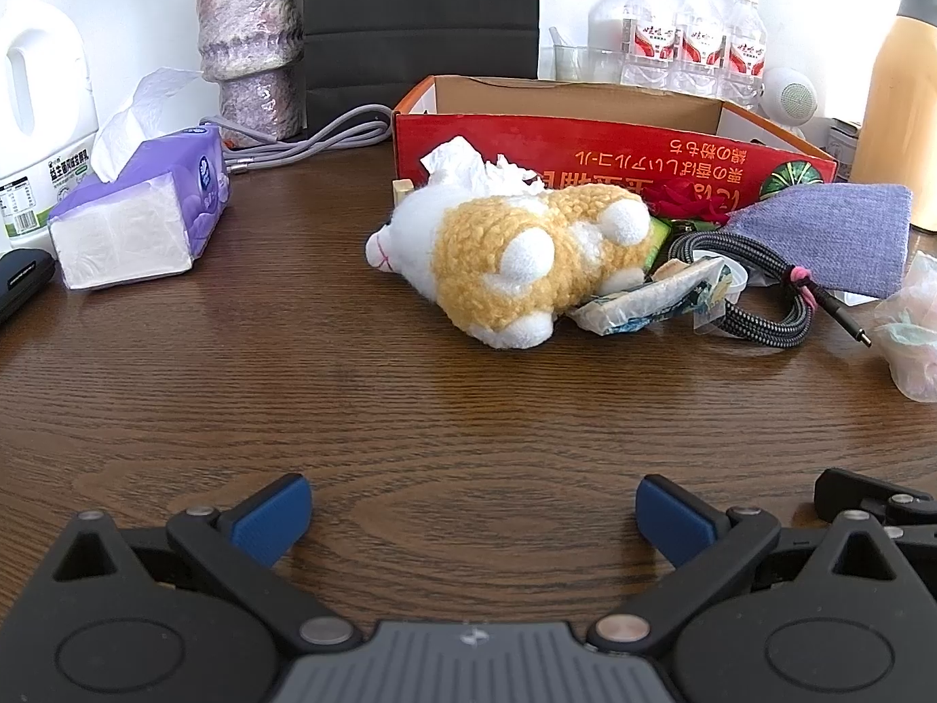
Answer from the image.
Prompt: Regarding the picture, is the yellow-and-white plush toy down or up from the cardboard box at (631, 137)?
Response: Down.

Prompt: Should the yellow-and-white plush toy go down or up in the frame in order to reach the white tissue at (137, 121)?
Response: Up.

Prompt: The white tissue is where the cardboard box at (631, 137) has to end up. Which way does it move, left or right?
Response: Left.

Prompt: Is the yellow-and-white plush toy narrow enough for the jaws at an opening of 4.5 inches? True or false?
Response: True.

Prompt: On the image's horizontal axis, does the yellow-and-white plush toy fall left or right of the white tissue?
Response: Right.

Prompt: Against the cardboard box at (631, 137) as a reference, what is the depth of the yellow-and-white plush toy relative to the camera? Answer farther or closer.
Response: Closer.

